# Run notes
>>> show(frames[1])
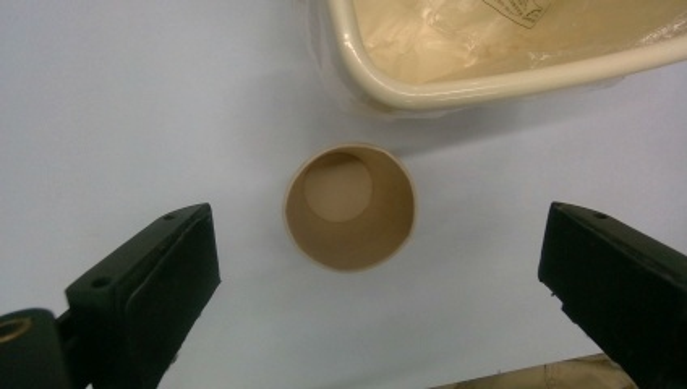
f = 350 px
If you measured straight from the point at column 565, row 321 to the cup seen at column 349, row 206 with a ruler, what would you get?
23.1 centimetres

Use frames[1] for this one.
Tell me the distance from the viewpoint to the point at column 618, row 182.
29.6 centimetres

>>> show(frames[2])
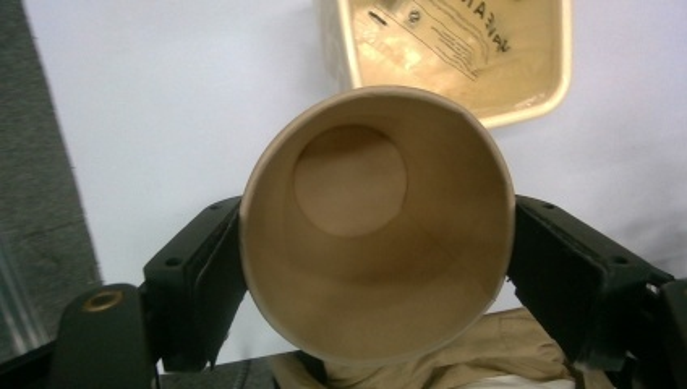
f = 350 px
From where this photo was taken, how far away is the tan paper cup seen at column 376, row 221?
15.5 centimetres

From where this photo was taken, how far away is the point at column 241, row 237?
7.9 centimetres

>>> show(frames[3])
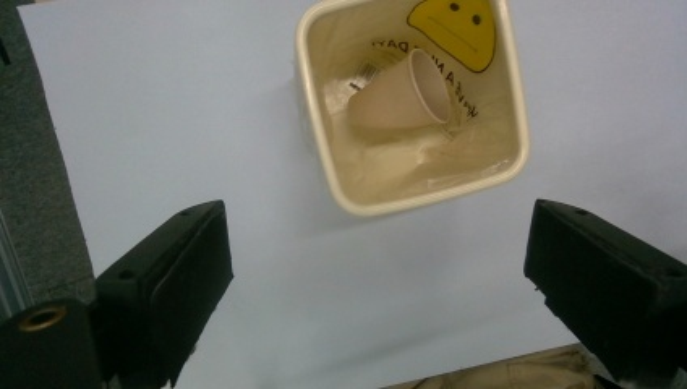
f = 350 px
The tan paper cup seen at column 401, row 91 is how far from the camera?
30.0 centimetres

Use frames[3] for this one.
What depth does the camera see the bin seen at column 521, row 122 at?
26.2 centimetres

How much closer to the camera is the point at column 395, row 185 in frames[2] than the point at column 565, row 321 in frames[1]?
16.9 centimetres

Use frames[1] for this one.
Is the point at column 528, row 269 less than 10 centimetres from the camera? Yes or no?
no

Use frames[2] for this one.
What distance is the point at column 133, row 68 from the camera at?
33.9 centimetres

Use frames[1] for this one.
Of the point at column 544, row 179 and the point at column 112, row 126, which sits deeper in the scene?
the point at column 544, row 179

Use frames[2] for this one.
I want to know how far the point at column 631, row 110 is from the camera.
41.7 centimetres

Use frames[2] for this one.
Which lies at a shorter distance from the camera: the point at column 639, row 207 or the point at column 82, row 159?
the point at column 82, row 159

